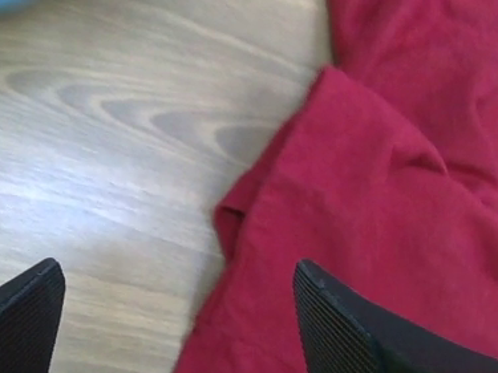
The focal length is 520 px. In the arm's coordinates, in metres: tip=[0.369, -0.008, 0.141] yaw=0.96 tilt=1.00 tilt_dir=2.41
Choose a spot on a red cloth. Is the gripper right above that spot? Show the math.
Red cloth: pixel (442, 171)
Where the gripper would land: (138, 269)
Offset right in the picture ≈ 0.154 m
Offset up in the picture ≈ 0.050 m
Picture right, in the arm's axes = (cos(yaw), sin(yaw)) = (cos(0.96), sin(0.96)) = (0.574, 0.819)
Picture up, in the arm's axes = (-sin(yaw), cos(yaw)) = (-0.819, 0.574)
Move = offset right · picture right + offset up · picture up = 0.154 · (0.574, 0.819) + 0.050 · (-0.819, 0.574) = (0.047, 0.155) m
Goal = tip + move = (0.369, -0.008) + (0.047, 0.155) = (0.416, 0.147) m
Length of the move = √(0.047² + 0.155²) = 0.162 m
Lined up (within 0.02 m)? 0.162 ≥ 0.02, so no
